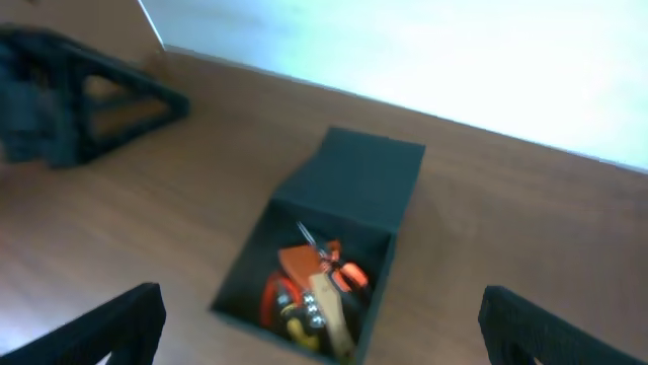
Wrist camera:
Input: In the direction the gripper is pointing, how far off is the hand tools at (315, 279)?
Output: 29.8 cm
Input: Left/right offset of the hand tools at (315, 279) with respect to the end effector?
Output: left by 1.0 cm
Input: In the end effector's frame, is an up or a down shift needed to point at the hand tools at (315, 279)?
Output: down
